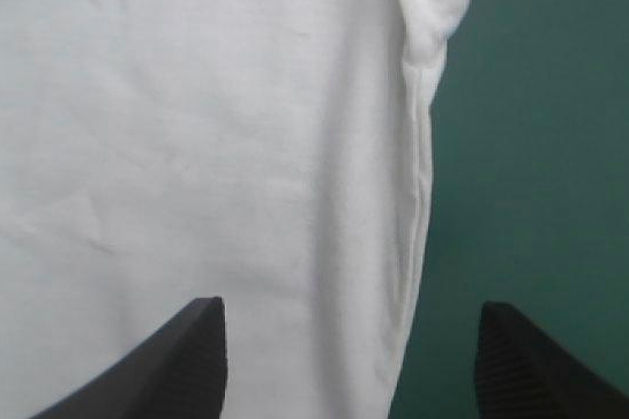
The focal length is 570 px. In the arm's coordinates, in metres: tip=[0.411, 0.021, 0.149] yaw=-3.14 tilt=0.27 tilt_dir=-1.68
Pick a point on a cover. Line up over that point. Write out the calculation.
Cover: at (365, 195)
Going straight down, the gripper lands at: (342, 267)
Error right in the image ≈ 0.007 m
Error up in the image ≈ 0.024 m
Image right, in the arm's axes = (cos(yaw), sin(yaw)) = (cos(-3.14), sin(-3.14)) = (-1.000, -0.002)
Image up, in the arm's axes = (-sin(yaw), cos(yaw)) = (0.002, -1.000)
Move = error right × image right + error up × image up = 0.007 × (-1.000, -0.002) + 0.024 × (0.002, -1.000) = (-0.007, -0.024) m
New position = tip + move = (0.411, 0.021) + (-0.007, -0.024) = (0.404, -0.003) m
Length of the move = √((-0.007)² + (-0.024)²) = 0.025 m
Lined up to begin with (within 0.02 m)? 0.025 ≥ 0.02, so no
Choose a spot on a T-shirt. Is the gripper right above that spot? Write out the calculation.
T-shirt: at (186, 116)
Going straight down, the gripper lands at: (342, 267)
Error right in the image ≈ -0.052 m
Error up in the image ≈ 0.049 m
Image right, in the arm's axes = (cos(yaw), sin(yaw)) = (cos(-3.14), sin(-3.14)) = (-1.000, -0.002)
Image up, in the arm's axes = (-sin(yaw), cos(yaw)) = (0.002, -1.000)
Move = error right × image right + error up × image up = -0.052 × (-1.000, -0.002) + 0.049 × (0.002, -1.000) = (0.052, -0.049) m
New position = tip + move = (0.411, 0.021) + (0.052, -0.049) = (0.463, -0.028) m
Length of the move = √(0.052² + (-0.049)²) = 0.071 m
Lined up (within 0.02 m)? 0.071 ≥ 0.02, so no
